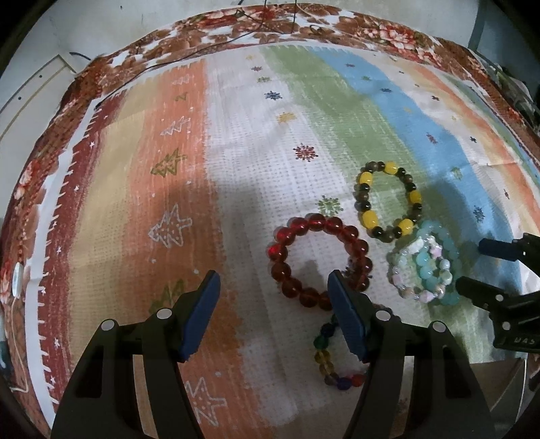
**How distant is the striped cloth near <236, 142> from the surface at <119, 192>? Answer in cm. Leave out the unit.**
13.6

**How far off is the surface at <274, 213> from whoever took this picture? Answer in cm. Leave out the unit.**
16.0

